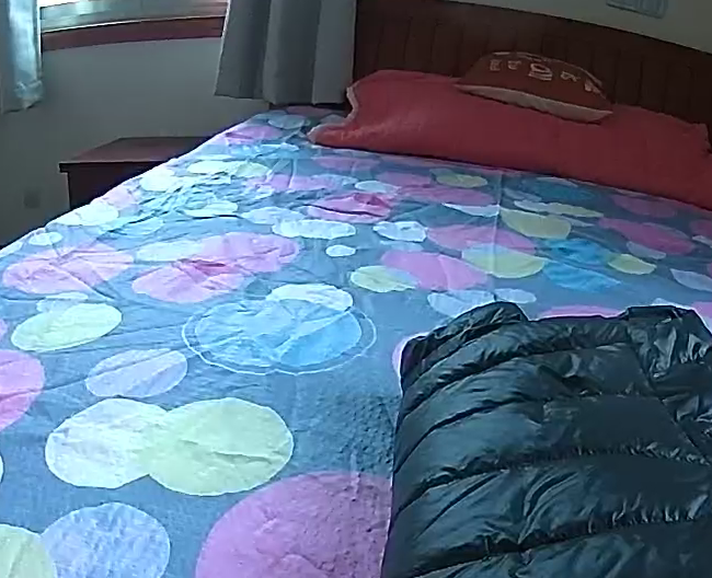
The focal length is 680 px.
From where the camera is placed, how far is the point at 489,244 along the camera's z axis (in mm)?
837

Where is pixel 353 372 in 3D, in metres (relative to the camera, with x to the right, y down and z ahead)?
(-0.002, 0.063, 0.502)

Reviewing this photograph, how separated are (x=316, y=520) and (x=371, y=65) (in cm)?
162.8

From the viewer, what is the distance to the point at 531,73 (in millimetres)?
1471

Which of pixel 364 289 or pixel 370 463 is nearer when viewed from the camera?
pixel 370 463

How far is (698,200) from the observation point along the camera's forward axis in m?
1.314

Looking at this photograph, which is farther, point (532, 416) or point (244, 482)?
point (244, 482)

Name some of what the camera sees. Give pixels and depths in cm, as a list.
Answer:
- black puffer jacket (609, 529): 22.0 cm
- red pillow (521, 140): 140.6 cm

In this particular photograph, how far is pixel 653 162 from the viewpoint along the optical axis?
54.37 inches

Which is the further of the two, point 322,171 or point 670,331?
point 322,171

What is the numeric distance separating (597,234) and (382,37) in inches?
42.56

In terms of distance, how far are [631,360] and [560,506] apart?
0.130 meters

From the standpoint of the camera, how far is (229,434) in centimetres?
41.6

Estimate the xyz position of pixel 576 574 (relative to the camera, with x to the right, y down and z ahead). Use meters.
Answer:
(0.074, 0.092, 0.200)

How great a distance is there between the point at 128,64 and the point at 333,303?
1673mm

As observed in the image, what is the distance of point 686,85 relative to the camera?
1.666 m

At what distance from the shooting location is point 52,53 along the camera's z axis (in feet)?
6.494

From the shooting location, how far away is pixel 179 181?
109.2cm
